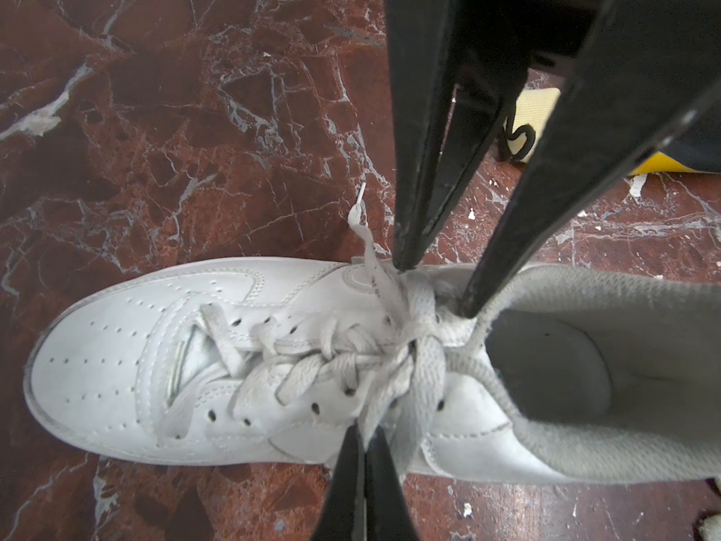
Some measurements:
Q: Please tell me whether the spot at column 422, row 376 or the spot at column 648, row 265 is farther from the camera. Reply in plain English.
A: Farther: the spot at column 648, row 265
Q: Please tell me whether the spot at column 306, row 130 or the spot at column 401, row 492 is farther from the camera. Reply in plain English.
A: Farther: the spot at column 306, row 130
Q: Please tell me whether the spot at column 39, row 43 or the spot at column 374, row 476 is farther from the camera. Reply in plain English.
A: Farther: the spot at column 39, row 43
Q: I'd like the distance from the camera to the spot at column 307, row 54. Reply in plain English.
A: Somewhere near 10.0 inches.
Q: Measure the straight-line distance from the spot at column 401, row 492 to the spot at column 648, row 265. Reply in plain English.
A: Roughly 10.2 inches.
